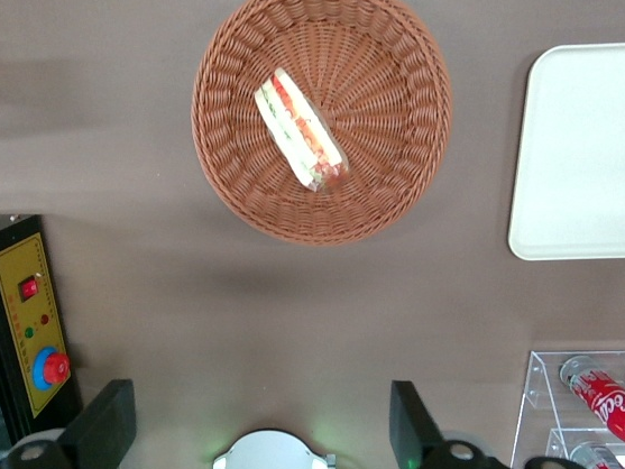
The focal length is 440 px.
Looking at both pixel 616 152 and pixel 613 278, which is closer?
pixel 616 152

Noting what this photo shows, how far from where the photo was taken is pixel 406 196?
523 millimetres

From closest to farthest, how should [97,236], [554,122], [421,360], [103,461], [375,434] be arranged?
[103,461] < [554,122] < [97,236] < [421,360] < [375,434]

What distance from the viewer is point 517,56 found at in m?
0.526

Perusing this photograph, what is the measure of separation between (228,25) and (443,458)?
1.556ft

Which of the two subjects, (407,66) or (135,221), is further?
(135,221)

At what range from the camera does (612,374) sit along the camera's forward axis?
0.659 metres

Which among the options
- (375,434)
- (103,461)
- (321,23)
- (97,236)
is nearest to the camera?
(103,461)

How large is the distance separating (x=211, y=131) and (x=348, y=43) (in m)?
0.189

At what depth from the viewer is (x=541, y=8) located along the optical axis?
0.511 metres

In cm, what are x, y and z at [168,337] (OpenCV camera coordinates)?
(-21.6, 15.4, 64.0)

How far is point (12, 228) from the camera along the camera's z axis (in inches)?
20.57

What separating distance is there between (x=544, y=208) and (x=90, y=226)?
61.1cm

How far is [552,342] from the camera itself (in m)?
0.646

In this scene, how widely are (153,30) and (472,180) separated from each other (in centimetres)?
43.5

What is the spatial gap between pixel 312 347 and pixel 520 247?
32.3 cm

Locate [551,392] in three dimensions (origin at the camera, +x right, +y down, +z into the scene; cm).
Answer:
(36.6, 24.2, 66.9)

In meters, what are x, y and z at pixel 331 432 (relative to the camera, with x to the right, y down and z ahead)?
(0.031, 0.322, 0.696)

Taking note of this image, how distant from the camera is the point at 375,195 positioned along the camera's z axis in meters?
0.556

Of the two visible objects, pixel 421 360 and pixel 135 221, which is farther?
pixel 421 360

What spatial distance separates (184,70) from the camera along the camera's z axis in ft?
1.733

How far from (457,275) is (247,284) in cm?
29.5

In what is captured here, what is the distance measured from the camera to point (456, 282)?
0.615 m
